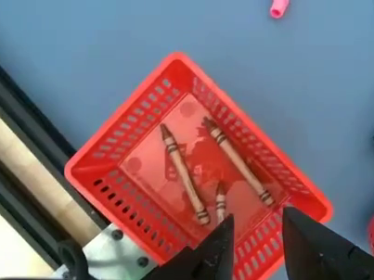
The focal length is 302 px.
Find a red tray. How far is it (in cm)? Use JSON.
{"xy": [123, 176], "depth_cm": 24.7}
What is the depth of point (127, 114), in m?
0.199
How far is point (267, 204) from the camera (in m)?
0.251
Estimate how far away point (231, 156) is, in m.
0.247
